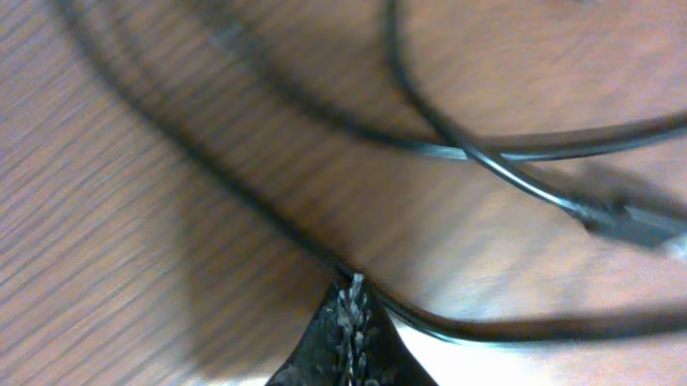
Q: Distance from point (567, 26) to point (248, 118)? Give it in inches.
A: I'd say 3.8 in.
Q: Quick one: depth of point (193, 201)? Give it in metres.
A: Its depth is about 0.098 m.
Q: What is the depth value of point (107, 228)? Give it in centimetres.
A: 9.7 cm or so.
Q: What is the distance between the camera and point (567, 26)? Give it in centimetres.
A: Approximately 10.0 cm.
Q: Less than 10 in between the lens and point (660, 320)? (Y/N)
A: Y.
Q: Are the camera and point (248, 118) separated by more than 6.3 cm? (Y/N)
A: Y.
